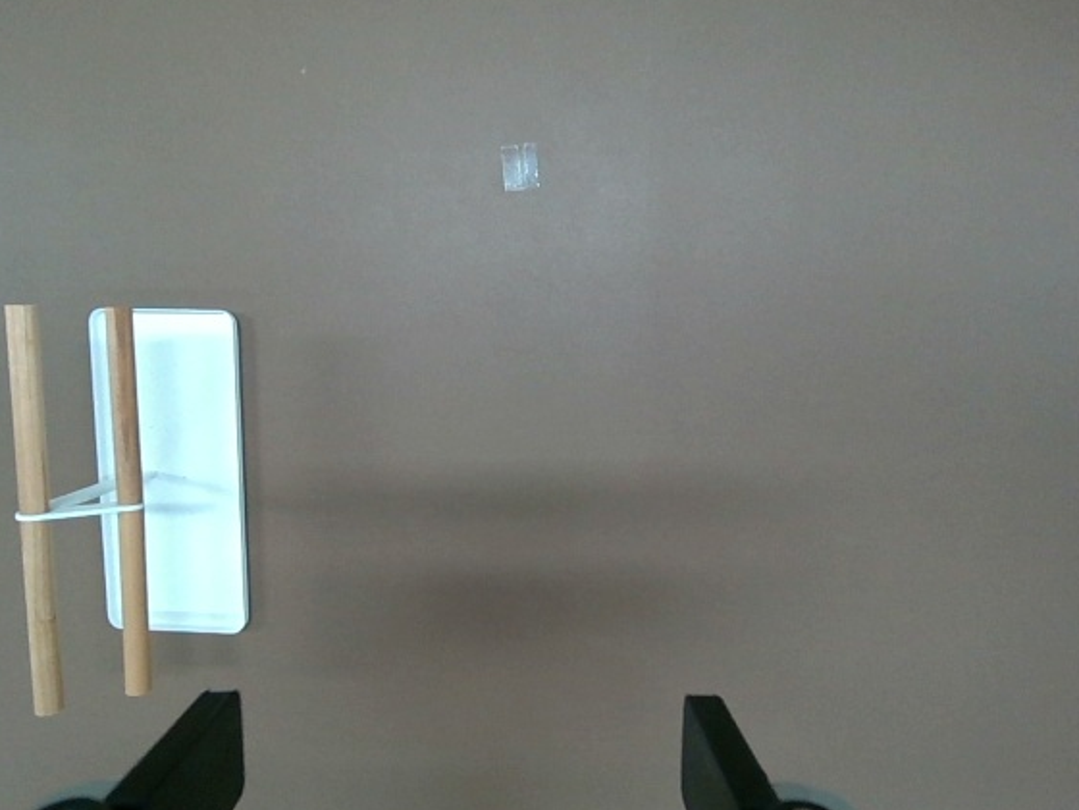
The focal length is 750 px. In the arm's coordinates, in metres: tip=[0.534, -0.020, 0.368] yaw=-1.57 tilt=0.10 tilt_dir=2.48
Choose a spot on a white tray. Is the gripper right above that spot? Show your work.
White tray: pixel (187, 365)
Where the gripper would land: (530, 426)
Gap right in the picture ≈ -0.246 m
Gap up in the picture ≈ 0.047 m
Picture right, in the arm's axes = (cos(yaw), sin(yaw)) = (cos(-1.57), sin(-1.57)) = (0.001, -1.000)
Picture up, in the arm's axes = (-sin(yaw), cos(yaw)) = (1.000, 0.001)
Move = gap right × picture right + gap up × picture up = -0.246 × (0.001, -1.000) + 0.047 × (1.000, 0.001) = (0.047, 0.246) m
Goal = tip + move = (0.534, -0.020) + (0.047, 0.246) = (0.581, 0.226) m
Distance to move = √(0.047² + 0.246²) = 0.250 m
Lined up (within 0.02 m)? 0.250 ≥ 0.02, so no
